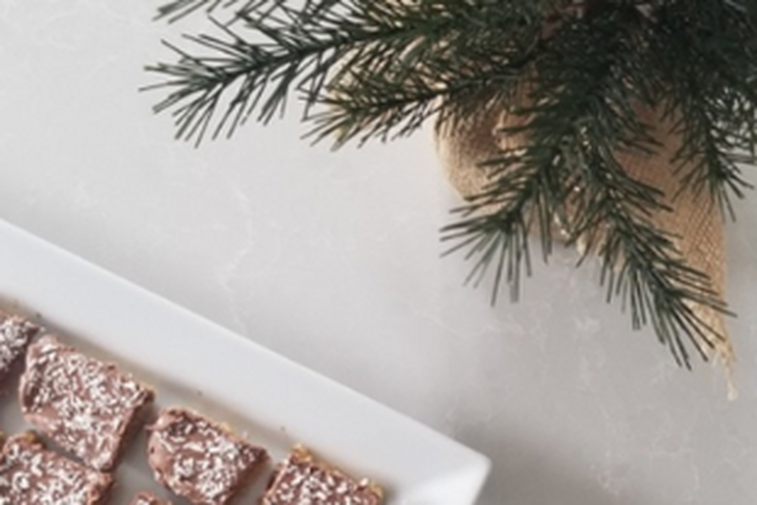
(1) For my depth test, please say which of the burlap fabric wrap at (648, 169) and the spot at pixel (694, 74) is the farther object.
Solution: The burlap fabric wrap at (648, 169).
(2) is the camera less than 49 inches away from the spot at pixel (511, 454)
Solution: Yes.
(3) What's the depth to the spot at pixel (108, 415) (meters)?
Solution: 0.557 meters.
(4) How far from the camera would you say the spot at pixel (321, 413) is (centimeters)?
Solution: 55.4 centimeters.
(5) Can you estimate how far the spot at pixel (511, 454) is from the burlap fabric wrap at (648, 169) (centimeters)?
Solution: 11.8 centimeters.
